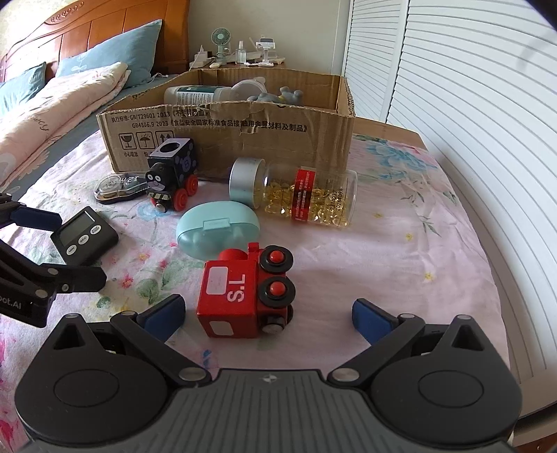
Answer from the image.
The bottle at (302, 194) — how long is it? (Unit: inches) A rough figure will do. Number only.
4

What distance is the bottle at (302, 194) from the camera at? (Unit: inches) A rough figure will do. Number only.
7

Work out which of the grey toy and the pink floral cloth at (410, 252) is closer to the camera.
pink floral cloth

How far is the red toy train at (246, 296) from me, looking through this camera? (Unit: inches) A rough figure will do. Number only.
5

